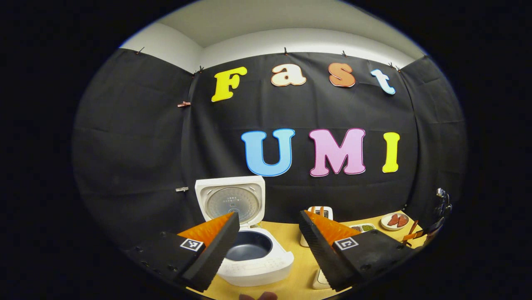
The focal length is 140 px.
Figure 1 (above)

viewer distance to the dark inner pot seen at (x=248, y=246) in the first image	42 centimeters
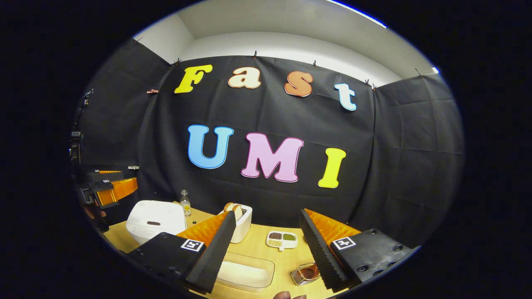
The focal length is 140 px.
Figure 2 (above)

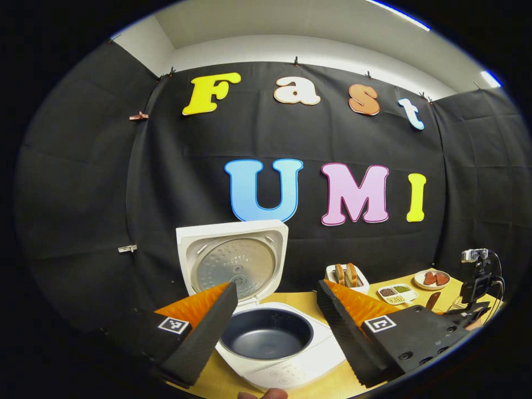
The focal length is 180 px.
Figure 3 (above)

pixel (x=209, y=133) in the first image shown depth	88 centimeters
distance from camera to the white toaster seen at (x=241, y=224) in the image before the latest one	49 centimeters
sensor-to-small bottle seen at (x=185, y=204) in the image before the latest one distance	61 centimeters
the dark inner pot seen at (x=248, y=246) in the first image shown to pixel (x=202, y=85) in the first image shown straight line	129 centimeters
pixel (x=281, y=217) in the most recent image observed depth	73 centimeters
